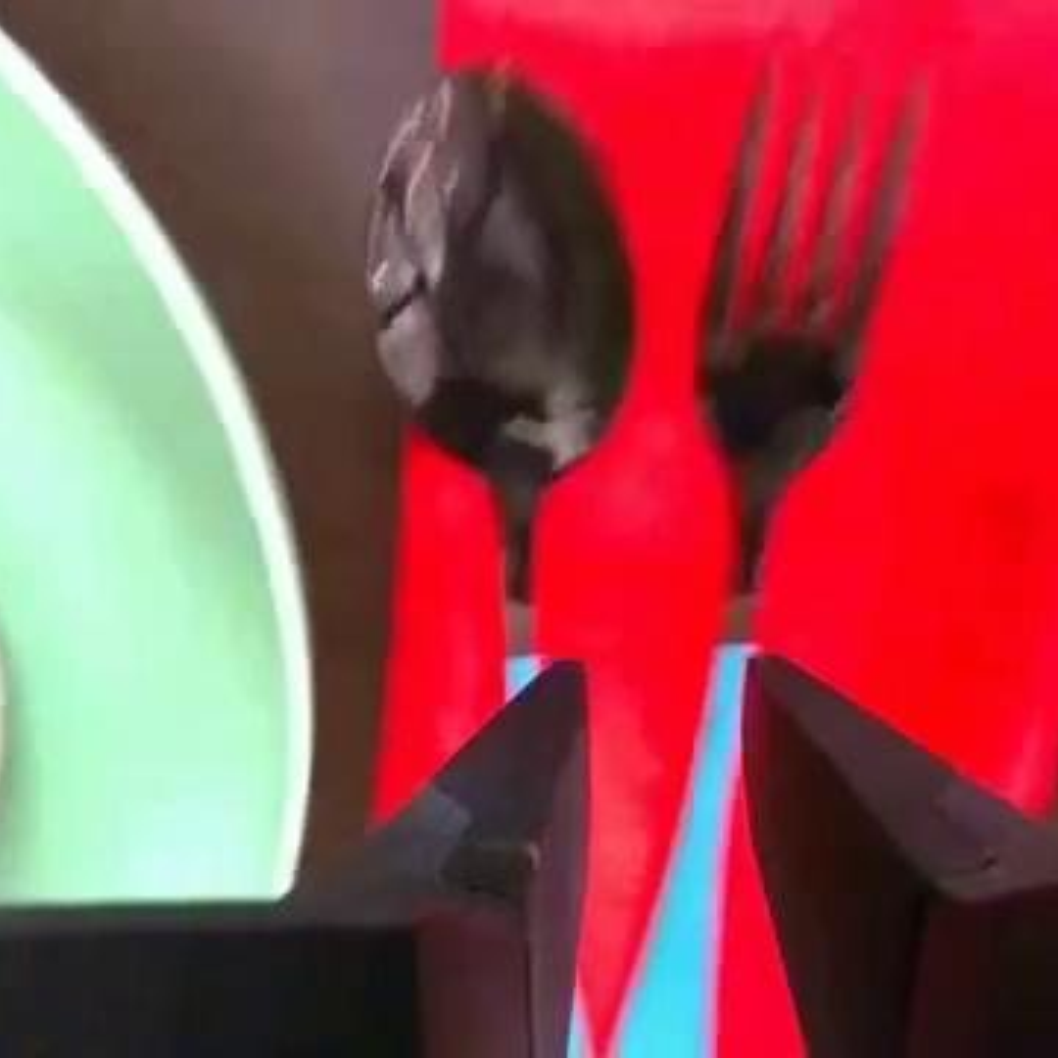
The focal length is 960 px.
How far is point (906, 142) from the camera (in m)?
0.139
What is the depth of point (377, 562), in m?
0.178
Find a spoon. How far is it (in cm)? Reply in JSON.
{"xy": [495, 265], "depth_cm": 13.8}
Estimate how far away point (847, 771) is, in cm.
7.4
